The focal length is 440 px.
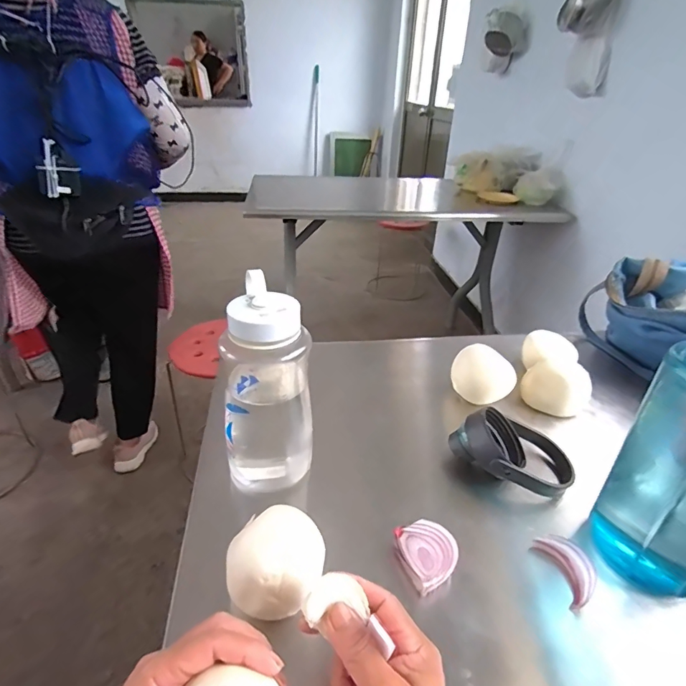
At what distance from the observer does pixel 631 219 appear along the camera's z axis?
1.838 metres

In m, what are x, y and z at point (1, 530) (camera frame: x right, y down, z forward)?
(-0.944, 0.519, 1.211)

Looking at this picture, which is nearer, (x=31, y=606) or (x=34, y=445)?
(x=31, y=606)

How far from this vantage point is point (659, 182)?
1740 mm

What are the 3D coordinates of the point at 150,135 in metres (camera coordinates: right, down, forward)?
(-0.477, -0.515, 1.084)

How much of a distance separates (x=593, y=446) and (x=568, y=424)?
0.136ft

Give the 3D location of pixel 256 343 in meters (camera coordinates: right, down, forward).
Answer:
(-0.077, 0.000, 0.392)

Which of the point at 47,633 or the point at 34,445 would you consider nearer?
the point at 47,633

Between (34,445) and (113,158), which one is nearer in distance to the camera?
(113,158)

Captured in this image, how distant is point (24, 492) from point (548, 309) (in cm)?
207.0

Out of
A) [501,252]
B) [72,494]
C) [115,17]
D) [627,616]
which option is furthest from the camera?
[501,252]

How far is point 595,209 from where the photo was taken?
1.947 metres

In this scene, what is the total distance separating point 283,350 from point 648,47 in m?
2.104

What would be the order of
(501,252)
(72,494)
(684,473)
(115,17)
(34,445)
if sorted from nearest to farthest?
1. (684,473)
2. (115,17)
3. (72,494)
4. (34,445)
5. (501,252)

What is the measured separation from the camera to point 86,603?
107.6 centimetres

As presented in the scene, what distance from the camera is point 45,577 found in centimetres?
112.6

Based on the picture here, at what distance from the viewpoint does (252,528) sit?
364 millimetres

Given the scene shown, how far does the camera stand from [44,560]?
1.159 meters

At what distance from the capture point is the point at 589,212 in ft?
6.471

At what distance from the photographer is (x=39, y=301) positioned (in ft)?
3.902

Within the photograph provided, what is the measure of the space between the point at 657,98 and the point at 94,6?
193.4 centimetres

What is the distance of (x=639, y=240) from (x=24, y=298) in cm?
220.3

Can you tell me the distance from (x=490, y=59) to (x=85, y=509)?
91.57 inches
